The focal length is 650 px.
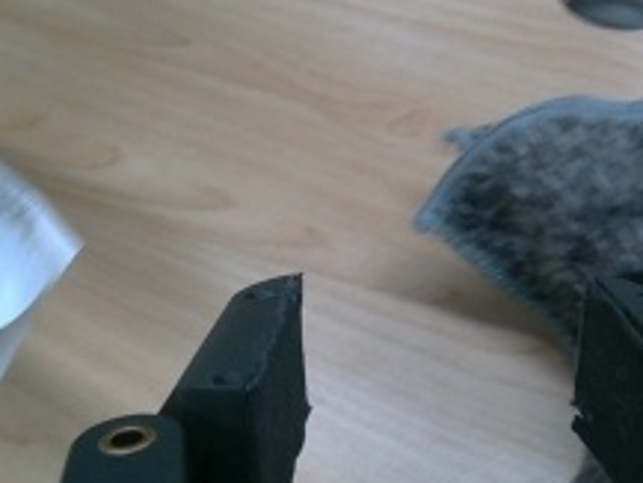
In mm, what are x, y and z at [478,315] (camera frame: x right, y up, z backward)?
(46, -22, -185)

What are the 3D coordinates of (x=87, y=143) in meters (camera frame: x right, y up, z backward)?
(-0.086, 0.036, -0.252)

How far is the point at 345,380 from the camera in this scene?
0.588 feet

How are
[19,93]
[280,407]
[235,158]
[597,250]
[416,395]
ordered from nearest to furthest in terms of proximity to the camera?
[280,407]
[597,250]
[416,395]
[235,158]
[19,93]

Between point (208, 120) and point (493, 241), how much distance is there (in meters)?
0.129

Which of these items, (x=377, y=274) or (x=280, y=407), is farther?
(x=377, y=274)

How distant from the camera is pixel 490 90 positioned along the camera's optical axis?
23.9cm

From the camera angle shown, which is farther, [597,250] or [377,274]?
[377,274]

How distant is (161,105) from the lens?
0.259m

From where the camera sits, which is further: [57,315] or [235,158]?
[235,158]

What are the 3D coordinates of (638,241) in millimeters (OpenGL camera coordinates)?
(76, 0, -147)

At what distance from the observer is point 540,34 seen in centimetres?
25.3

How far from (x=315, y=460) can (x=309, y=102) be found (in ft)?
0.448

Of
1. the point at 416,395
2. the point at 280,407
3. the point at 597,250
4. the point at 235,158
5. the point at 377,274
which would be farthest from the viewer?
the point at 235,158

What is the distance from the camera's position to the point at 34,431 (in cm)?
18.5

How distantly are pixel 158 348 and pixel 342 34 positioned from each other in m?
0.150

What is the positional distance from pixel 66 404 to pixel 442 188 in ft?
0.402

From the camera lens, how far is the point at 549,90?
0.234m

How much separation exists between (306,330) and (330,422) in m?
0.030

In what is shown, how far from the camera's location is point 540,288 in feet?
0.542

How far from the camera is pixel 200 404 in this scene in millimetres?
71

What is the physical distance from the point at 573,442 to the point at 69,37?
25.9cm

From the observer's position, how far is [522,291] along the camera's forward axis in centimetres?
16.9
